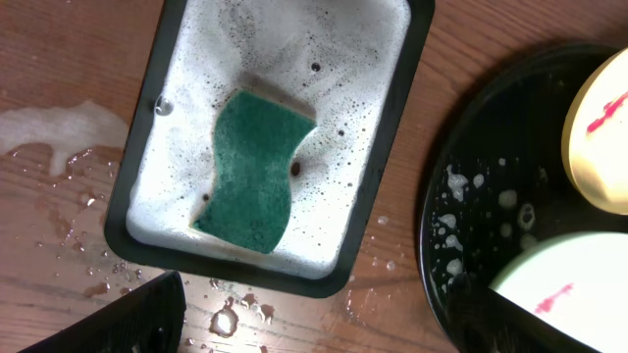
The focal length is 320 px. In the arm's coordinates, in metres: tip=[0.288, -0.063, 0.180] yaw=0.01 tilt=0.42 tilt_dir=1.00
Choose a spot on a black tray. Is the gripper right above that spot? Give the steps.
Black tray: at (149, 255)
Where the gripper would land: (264, 197)
Gap right in the picture ≈ -0.087 m
Gap up in the picture ≈ -0.042 m
Picture right, in the arm's axes = (cos(yaw), sin(yaw)) = (cos(0.01), sin(0.01)) = (1.000, 0.010)
Picture up, in the arm's axes = (-sin(yaw), cos(yaw)) = (-0.010, 1.000)
Move = gap right · picture right + gap up · picture up = -0.087 · (1.000, 0.010) + (-0.042) · (-0.010, 1.000) = (-0.087, -0.043) m
Target = tip + move = (0.288, -0.063) + (-0.087, -0.043) = (0.201, -0.106) m
Length of the move = √((-0.087)² + (-0.043)²) = 0.097 m
Lined up (within 0.02 m)? 0.097 ≥ 0.02, so no
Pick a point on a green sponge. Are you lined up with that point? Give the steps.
Green sponge: at (260, 130)
Where the gripper would land: (264, 197)
Gap right in the picture ≈ -0.003 m
Gap up in the picture ≈ 0.052 m
Picture right, in the arm's axes = (cos(yaw), sin(yaw)) = (cos(0.01), sin(0.01)) = (1.000, 0.010)
Picture up, in the arm's axes = (-sin(yaw), cos(yaw)) = (-0.010, 1.000)
Move = gap right · picture right + gap up · picture up = -0.003 · (1.000, 0.010) + 0.052 · (-0.010, 1.000) = (-0.004, 0.052) m
Target = tip + move = (0.288, -0.063) + (-0.004, 0.052) = (0.284, -0.011) m
Length of the move = √((-0.004)² + 0.052²) = 0.052 m
Lined up (within 0.02 m)? 0.052 ≥ 0.02, so no
